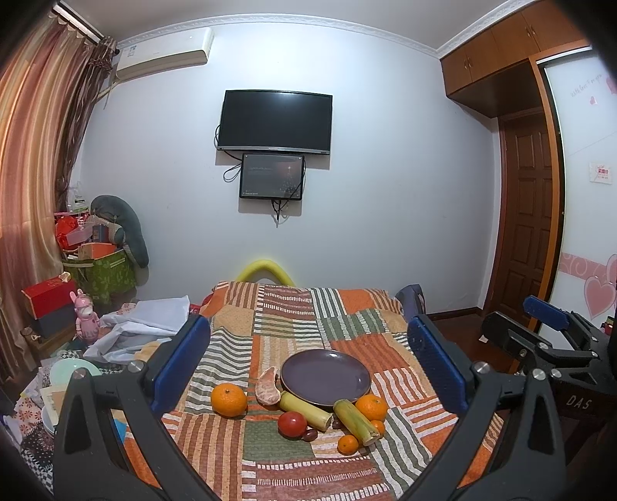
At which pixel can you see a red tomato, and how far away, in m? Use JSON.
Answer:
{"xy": [292, 423], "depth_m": 0.299}

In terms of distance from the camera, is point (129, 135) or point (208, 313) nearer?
point (208, 313)

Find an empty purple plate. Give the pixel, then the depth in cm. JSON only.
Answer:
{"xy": [324, 377], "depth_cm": 46.1}

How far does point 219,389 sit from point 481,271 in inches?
94.80

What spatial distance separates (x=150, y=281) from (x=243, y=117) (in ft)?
4.39

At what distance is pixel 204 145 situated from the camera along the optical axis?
1.37 metres

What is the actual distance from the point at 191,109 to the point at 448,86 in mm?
2093

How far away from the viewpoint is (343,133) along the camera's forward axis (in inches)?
58.29

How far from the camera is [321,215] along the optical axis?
5.140ft

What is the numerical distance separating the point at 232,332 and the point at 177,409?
304mm

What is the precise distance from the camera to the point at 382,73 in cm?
141.7

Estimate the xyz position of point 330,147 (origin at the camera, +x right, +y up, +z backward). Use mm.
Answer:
(133, 647, -1420)

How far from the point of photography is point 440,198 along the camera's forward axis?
166.9 centimetres

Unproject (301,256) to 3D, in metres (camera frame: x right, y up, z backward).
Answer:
(-0.053, -0.052, -1.603)

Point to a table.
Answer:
(285, 466)

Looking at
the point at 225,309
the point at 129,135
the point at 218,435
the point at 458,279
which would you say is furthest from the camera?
the point at 458,279

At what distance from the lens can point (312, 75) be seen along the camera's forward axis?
136.6 cm

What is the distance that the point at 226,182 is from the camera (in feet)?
4.73

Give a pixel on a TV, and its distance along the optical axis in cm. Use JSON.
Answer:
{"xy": [274, 121], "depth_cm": 133.7}

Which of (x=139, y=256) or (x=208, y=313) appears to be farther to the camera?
(x=139, y=256)

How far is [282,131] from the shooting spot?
135.5cm
